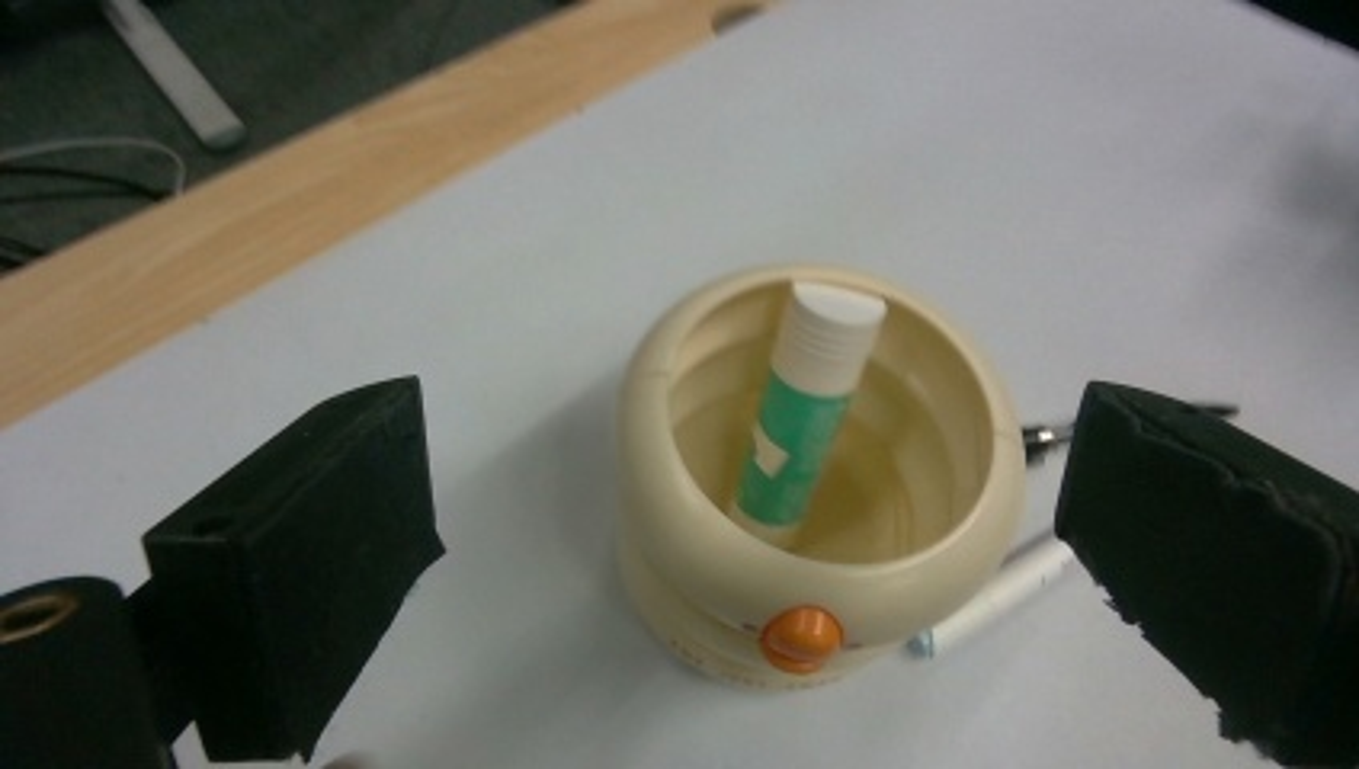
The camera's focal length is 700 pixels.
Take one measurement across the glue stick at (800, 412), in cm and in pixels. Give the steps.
Physical span ≈ 2.2 cm
Edge pixels: (765, 401), (838, 425)
Span in the image = sqrt((838 - 765)^2 + (425 - 401)^2) = 77 px
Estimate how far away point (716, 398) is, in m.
0.229
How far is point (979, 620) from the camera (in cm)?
22.9
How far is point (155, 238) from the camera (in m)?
0.323
